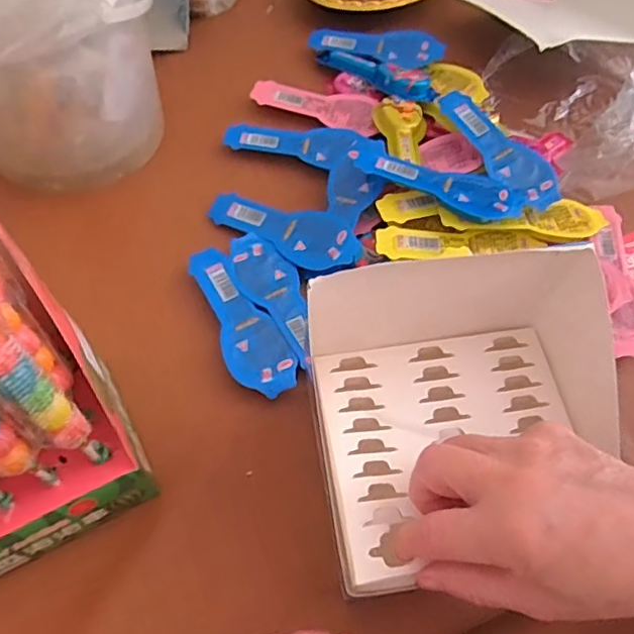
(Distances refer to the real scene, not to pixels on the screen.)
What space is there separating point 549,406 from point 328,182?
23.9cm

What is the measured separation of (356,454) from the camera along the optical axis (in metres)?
0.31

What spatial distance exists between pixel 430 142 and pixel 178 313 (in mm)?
247

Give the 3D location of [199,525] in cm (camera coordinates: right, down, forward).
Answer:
(-6.9, 12.4, 34.7)

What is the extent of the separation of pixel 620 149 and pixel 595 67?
0.14 meters

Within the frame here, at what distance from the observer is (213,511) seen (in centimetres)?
35.1

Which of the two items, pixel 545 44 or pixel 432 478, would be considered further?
pixel 545 44

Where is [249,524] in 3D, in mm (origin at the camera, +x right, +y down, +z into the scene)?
(-40, 124, 347)

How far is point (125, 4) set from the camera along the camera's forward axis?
1.263 feet

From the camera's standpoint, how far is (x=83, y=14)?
36.0cm

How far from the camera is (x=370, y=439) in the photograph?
32.1 centimetres

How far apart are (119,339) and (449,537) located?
263 millimetres

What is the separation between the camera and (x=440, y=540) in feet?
0.84

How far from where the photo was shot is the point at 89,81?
414mm

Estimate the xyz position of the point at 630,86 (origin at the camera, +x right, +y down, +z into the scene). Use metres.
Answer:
(0.276, -0.203, 0.504)

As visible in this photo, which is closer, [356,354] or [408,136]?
[356,354]

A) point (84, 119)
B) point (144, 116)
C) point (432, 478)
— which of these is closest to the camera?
point (432, 478)

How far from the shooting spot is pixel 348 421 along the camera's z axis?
324 millimetres

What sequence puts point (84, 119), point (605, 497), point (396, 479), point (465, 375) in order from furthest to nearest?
point (84, 119) → point (465, 375) → point (396, 479) → point (605, 497)

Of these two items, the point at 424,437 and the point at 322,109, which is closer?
the point at 424,437

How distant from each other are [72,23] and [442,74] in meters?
0.32

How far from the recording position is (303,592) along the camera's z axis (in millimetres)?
327

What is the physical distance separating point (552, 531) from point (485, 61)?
461 mm
